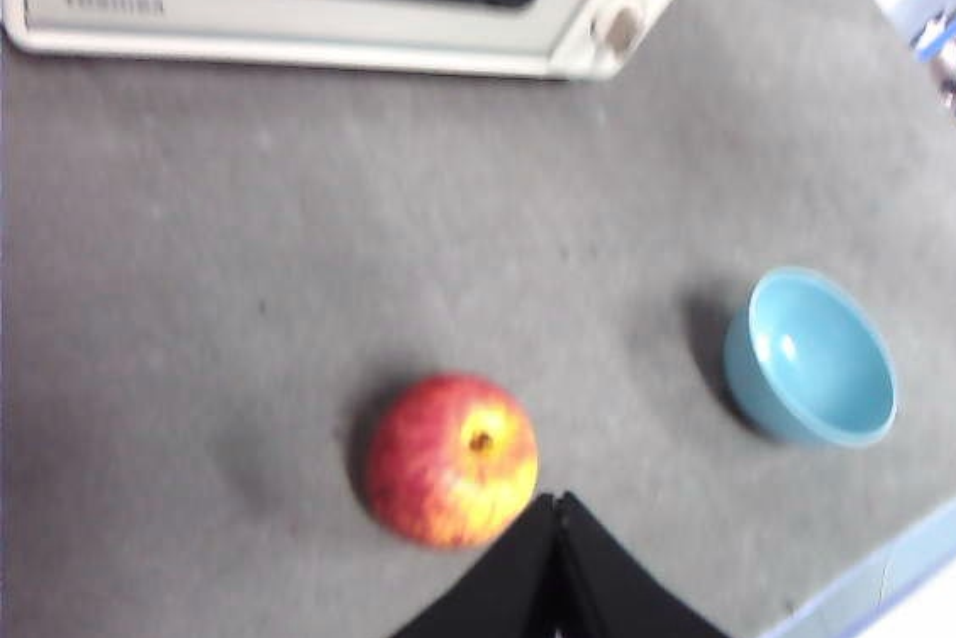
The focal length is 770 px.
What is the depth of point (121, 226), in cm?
36.2
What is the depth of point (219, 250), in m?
0.38
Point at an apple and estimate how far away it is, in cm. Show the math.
Position in the image: (450, 460)
Edge pixels: (402, 537), (501, 389)
Apparent size = sqrt((501 - 402)**2 + (537 - 389)**2) = 178 px
Actual size ~ 8.2 cm
Depth = focal length * actual size / apparent size = 770 * 8.2 / 178 = 35.5 cm
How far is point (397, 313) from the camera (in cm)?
41.4
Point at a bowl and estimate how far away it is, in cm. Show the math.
Position in the image: (814, 357)
Edge pixels: (722, 358), (889, 358)
Apparent size = 889 - 722 = 167 px
Actual size ~ 10.9 cm
Depth = focal length * actual size / apparent size = 770 * 10.9 / 167 = 50.3 cm
